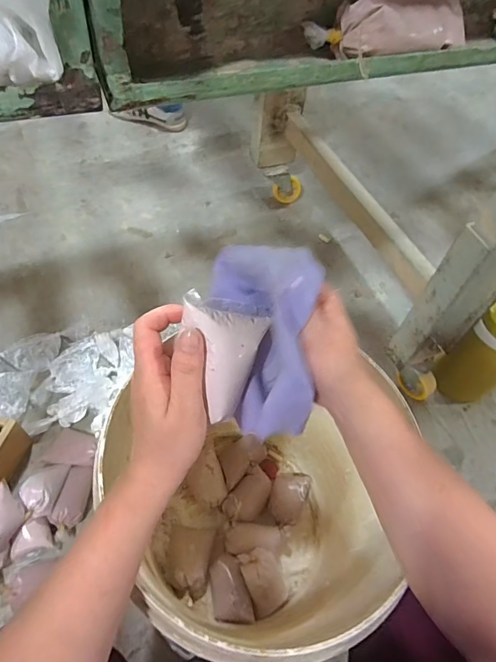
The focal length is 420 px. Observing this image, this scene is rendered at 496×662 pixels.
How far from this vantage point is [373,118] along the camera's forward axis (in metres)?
1.433

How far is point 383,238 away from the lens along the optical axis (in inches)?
30.24

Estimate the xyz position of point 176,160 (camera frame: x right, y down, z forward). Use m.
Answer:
(-0.205, -0.492, 1.189)

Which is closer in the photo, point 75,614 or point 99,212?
point 75,614

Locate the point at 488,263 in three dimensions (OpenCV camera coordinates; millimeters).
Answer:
(356, -102, 632)

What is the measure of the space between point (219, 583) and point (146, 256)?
67.6 cm

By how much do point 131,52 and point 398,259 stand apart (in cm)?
61.5

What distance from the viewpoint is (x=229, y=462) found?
712mm

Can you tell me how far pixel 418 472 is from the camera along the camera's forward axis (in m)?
0.314

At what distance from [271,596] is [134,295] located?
0.613m

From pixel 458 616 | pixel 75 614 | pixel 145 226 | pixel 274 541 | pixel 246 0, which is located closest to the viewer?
pixel 246 0

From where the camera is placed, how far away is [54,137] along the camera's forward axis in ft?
3.970

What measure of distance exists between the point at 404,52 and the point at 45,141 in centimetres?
124.0

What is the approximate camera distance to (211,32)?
0.239 metres

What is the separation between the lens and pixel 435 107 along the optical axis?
146.8 centimetres

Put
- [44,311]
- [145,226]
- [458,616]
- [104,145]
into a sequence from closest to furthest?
1. [458,616]
2. [44,311]
3. [145,226]
4. [104,145]

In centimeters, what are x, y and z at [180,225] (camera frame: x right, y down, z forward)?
(-17.0, -26.6, 104.6)

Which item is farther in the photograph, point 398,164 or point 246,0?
point 398,164

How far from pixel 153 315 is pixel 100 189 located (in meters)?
0.934

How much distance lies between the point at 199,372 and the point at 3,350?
0.675 m

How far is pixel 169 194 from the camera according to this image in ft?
3.633

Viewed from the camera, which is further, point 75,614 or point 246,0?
point 75,614

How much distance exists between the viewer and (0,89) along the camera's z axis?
0.582ft
